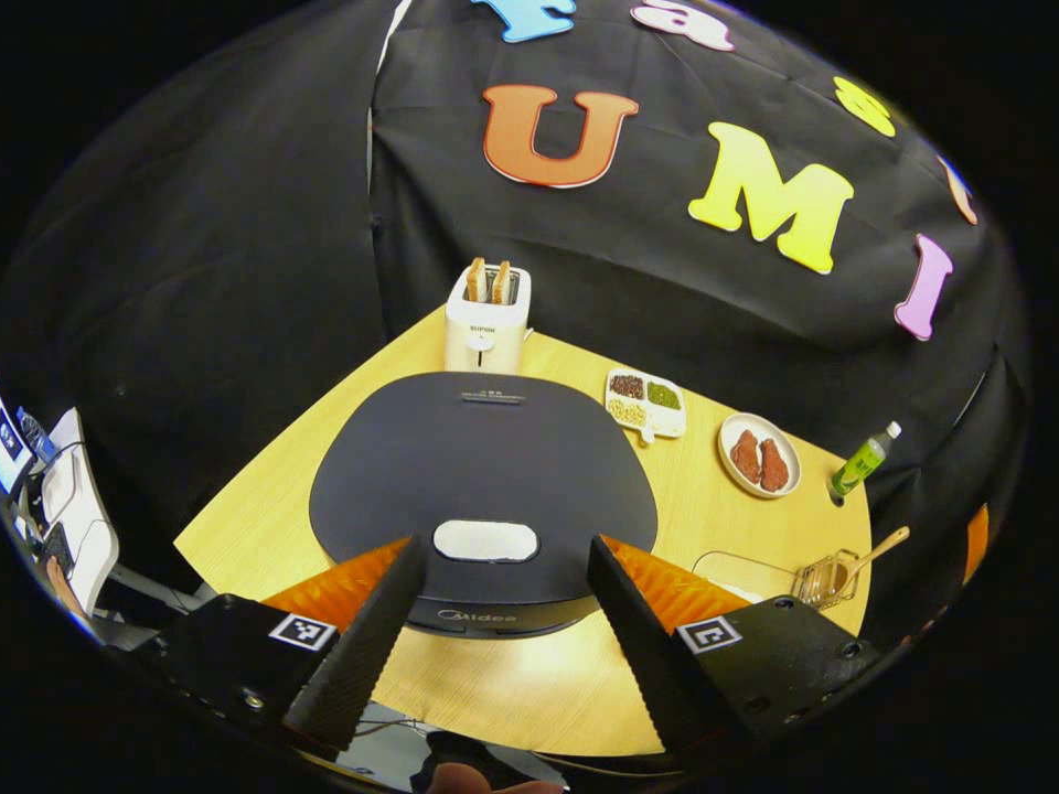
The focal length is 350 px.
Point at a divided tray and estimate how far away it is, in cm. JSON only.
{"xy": [645, 401], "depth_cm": 58.1}
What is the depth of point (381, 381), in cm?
52.2
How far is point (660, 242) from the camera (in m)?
0.585
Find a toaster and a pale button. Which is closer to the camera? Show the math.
Toaster: pixel (487, 314), depth ~ 44.3 cm
Pale button: pixel (485, 540), depth ~ 16.8 cm
Compare the depths: 16.8 < 44.3
Closer: pale button
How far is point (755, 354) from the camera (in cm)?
66.2
